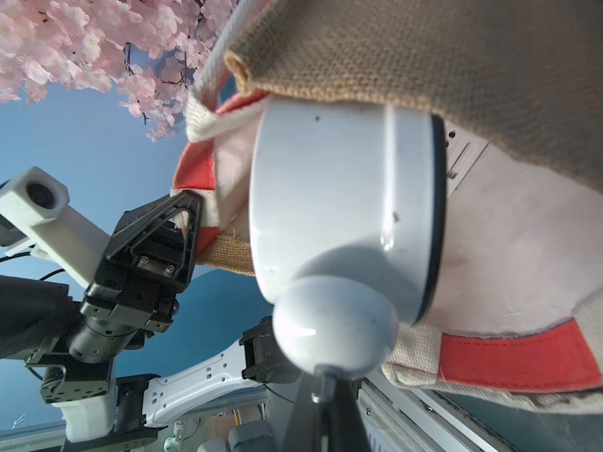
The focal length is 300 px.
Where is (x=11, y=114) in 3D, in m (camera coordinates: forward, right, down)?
(0.529, -0.492, -0.176)

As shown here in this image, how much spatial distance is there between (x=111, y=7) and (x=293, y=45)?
1.475 ft

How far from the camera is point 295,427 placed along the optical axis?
7.1 centimetres

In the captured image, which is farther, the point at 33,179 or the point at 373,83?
the point at 33,179

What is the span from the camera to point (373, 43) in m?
0.077

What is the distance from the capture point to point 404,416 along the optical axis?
365 mm

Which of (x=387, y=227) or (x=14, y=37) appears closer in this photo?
(x=387, y=227)

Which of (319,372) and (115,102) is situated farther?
(115,102)

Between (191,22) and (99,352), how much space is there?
0.440 meters

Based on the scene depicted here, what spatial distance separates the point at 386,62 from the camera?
2.89 inches

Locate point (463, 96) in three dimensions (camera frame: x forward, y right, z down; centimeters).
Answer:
(7.2, 4.0, -3.0)

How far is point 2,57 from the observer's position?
367 millimetres

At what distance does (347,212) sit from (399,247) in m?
0.015

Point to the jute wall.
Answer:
(534, 81)

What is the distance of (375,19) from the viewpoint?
0.268 ft

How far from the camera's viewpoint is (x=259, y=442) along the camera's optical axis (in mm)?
713

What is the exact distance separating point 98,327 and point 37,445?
67.4cm

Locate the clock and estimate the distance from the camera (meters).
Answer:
(341, 197), 0.075 meters

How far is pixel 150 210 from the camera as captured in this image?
0.239m
